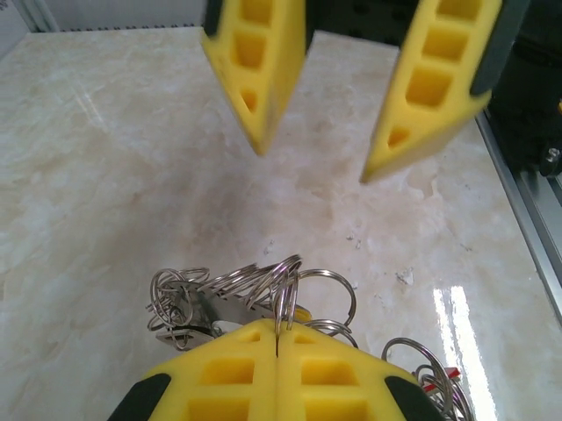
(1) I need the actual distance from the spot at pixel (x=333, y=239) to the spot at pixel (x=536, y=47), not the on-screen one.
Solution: approx. 10.1 inches
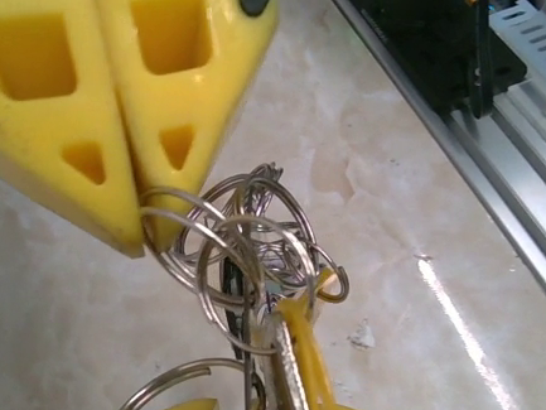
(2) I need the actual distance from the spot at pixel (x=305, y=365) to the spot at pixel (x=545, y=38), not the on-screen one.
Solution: approx. 15.2 inches
